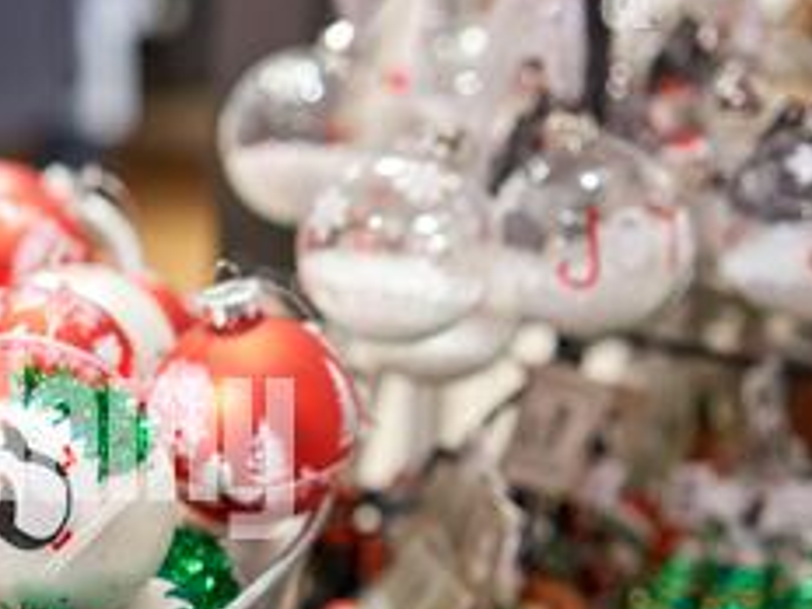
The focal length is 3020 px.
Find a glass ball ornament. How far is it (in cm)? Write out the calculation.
Pixel: (593, 232)
Opposite edges: (544, 124), (631, 327)
Size in pixels = √((631 - 544)² + (327 - 124)²) = 221 px
True size ≈ 8.9 cm
Depth = focal length × true size / size in pixels = 3020 × 8.9 / 221 = 121.6 cm
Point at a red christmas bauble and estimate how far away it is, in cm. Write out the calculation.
Pixel: (253, 407)
Opposite edges: (225, 285), (281, 516)
Size in pixels = √((281 - 225)² + (516 - 285)²) = 238 px
True size ≈ 8.5 cm
Depth = focal length × true size / size in pixels = 3020 × 8.5 / 238 = 107.9 cm
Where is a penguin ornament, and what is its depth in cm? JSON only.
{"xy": [61, 495], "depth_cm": 100.6}
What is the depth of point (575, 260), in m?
1.206
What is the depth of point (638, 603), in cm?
133.4
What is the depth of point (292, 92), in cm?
132.9
